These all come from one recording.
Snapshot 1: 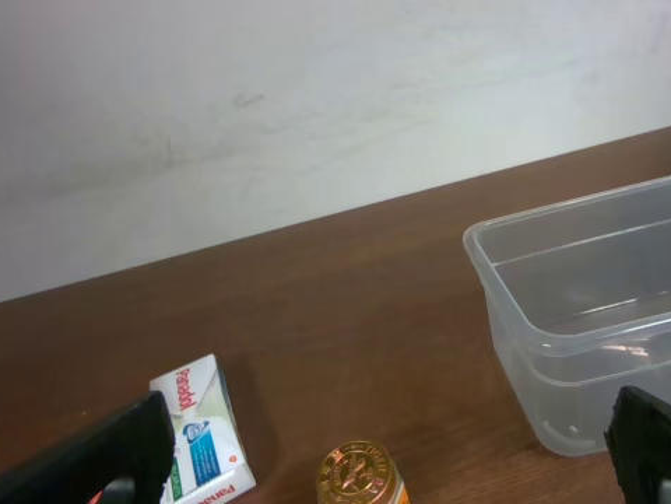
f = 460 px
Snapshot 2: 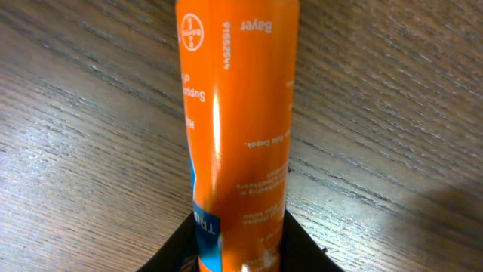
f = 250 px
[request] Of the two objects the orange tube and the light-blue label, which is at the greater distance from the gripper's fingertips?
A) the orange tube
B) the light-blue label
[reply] A
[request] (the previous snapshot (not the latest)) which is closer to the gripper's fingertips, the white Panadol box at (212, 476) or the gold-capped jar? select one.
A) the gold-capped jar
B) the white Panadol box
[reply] A
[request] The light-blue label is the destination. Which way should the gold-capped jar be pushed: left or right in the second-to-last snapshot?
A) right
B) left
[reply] B
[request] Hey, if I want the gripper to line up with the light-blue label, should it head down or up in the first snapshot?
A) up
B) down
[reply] B
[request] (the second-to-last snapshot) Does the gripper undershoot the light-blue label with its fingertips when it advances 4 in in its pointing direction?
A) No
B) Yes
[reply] B
